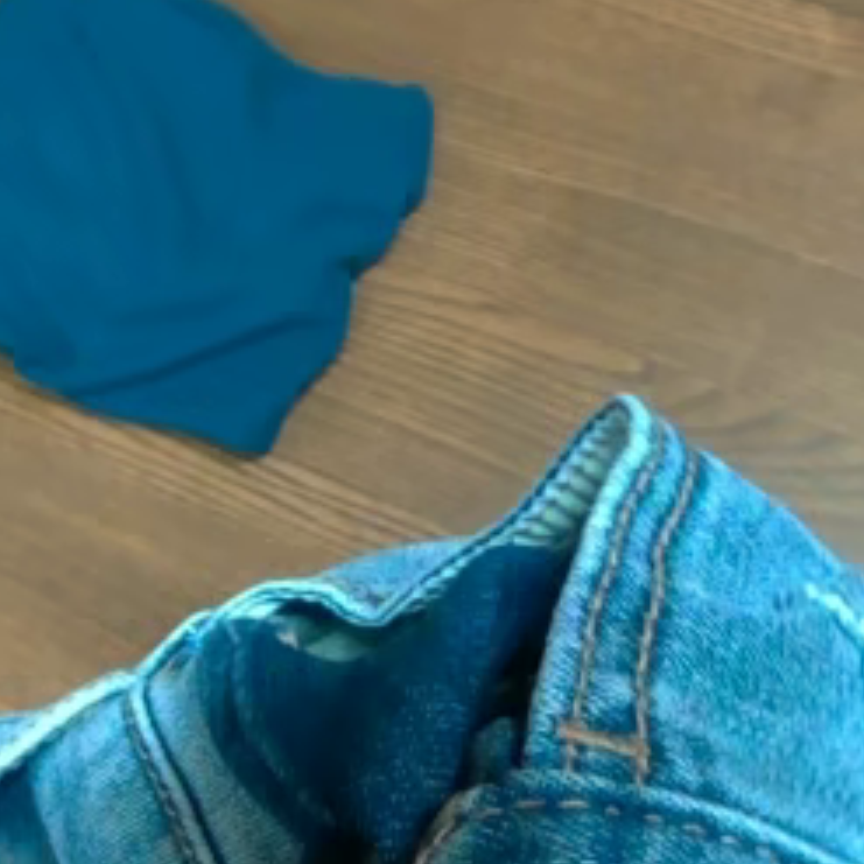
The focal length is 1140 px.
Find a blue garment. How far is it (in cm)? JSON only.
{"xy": [127, 190], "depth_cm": 55.4}
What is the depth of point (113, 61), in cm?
56.7
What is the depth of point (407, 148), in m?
0.599
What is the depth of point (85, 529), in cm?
55.6
